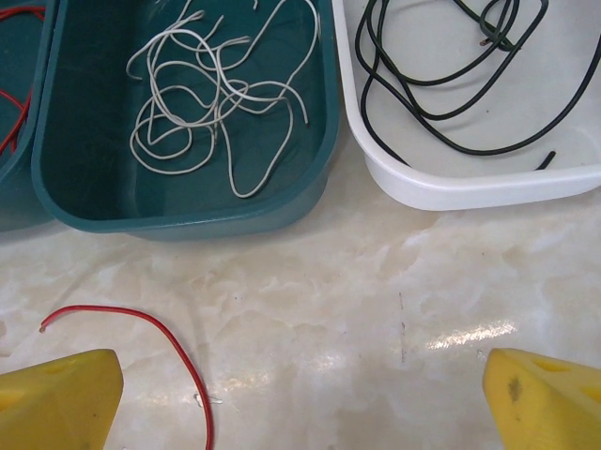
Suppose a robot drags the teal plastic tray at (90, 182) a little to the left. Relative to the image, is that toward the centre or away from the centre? away from the centre
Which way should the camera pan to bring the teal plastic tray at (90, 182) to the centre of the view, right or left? left
